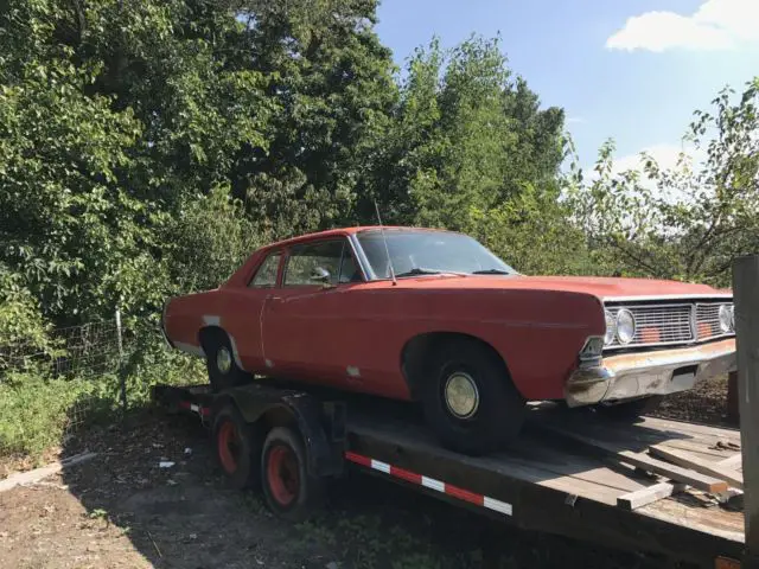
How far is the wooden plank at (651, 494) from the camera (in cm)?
268.6
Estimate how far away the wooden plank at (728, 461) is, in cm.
317.6
